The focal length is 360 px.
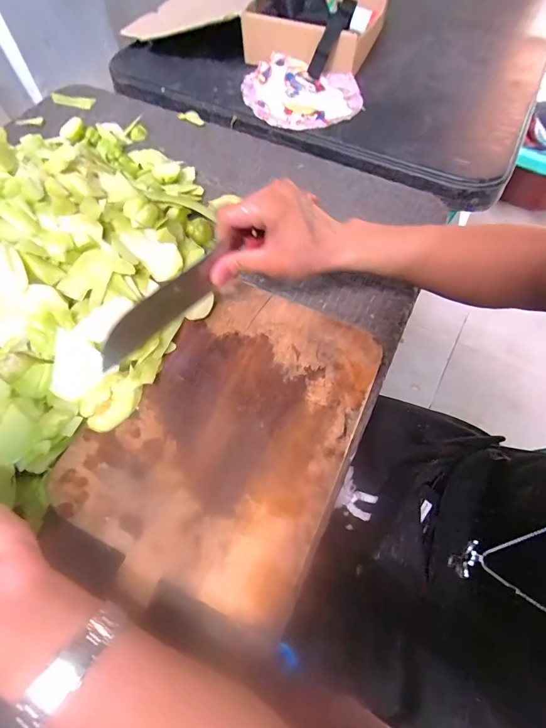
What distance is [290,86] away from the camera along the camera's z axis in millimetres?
631

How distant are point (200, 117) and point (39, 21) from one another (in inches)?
41.89

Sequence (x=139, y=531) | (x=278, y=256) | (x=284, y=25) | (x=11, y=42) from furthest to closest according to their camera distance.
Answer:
1. (x=11, y=42)
2. (x=284, y=25)
3. (x=278, y=256)
4. (x=139, y=531)

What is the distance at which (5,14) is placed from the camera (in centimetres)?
112.6

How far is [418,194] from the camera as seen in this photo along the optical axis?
0.544m

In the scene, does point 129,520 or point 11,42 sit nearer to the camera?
point 129,520

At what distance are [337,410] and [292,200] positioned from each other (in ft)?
0.657

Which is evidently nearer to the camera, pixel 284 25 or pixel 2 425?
pixel 2 425

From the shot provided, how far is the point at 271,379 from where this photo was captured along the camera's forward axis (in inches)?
14.44

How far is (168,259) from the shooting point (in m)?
0.421

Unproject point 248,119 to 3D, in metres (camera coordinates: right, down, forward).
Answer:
(-0.041, -0.414, 0.606)

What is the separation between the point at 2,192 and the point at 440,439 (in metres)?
0.619

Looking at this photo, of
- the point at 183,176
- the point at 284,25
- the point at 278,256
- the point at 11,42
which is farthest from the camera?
the point at 11,42

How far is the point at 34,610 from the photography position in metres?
0.221

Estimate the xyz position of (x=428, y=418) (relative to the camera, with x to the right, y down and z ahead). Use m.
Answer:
(0.238, 0.084, 0.546)

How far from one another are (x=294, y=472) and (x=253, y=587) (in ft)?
0.313

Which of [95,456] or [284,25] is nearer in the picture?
[95,456]

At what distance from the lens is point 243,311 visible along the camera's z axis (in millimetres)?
402

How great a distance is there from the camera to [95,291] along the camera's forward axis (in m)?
0.378

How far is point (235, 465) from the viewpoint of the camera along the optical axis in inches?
12.84

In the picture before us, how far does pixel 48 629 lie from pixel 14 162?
1.563ft

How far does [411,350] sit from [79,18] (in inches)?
61.98

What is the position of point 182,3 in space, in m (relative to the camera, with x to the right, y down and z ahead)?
(-0.194, -0.772, 0.767)
